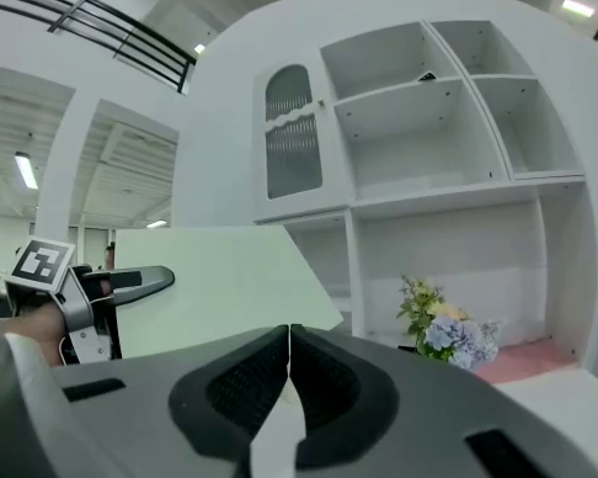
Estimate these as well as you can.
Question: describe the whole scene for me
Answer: a gripper with dark padded fingers is at the bottom of the view, facing a white cabinet with open shelves and a small ribbed-glass door. a bunch of blue and yellow flowers sits on the lower right next to something pink, and on the left another gripper with a black and white square marker is by a pale green panel. behind it all is a bright indoor space with ceiling lights and a black railing up high.

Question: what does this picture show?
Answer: a gripper's view of a white shelving cabinet with flowers on it, with a pale green panel and a second gripper on the left.

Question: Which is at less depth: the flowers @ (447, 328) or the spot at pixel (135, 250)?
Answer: The spot at pixel (135, 250)

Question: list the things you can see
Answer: white cabinet, flowers, pale green panel, two grippers, square marker, ceiling lights, black railing

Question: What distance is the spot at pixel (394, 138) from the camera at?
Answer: Approx. 60.1 centimeters

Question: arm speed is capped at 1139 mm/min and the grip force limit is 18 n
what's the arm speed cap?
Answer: 1139 mm/min

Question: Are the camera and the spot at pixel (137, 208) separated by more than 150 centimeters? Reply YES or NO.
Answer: YES

